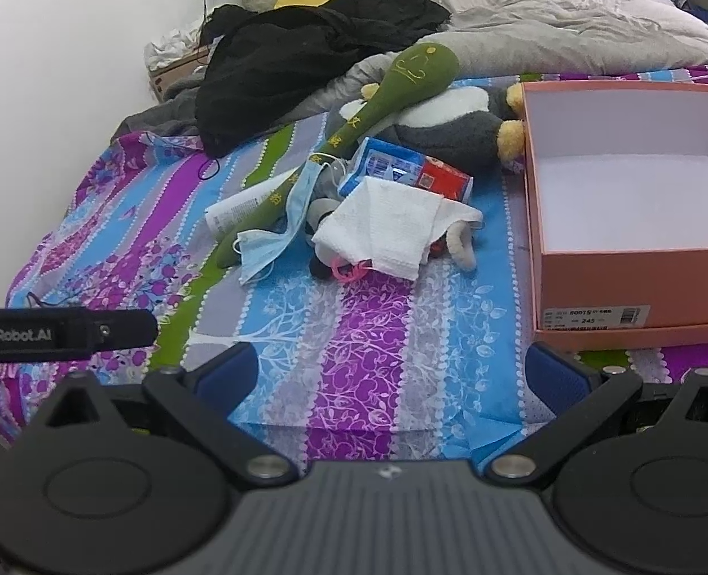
**Is the open salmon-pink cardboard shoebox at (685, 286) at less than 500 mm from the camera?**
yes

**Please compare point (515, 109) and point (121, 237) and say which is nearer to the camera. Tell me briefly.**
Going with point (515, 109).

**Is the camera closer to point (115, 90) than to point (405, 299)?**
no

**Camera-to-point (434, 386) range? Roughly is fine. Tell me briefly.**
It's 355 mm away.

**Tell me the distance between point (237, 214) and the open salmon-pink cardboard shoebox at (685, 286). Roughly is fine. Tell me briefly.**
They're about 538 mm apart.

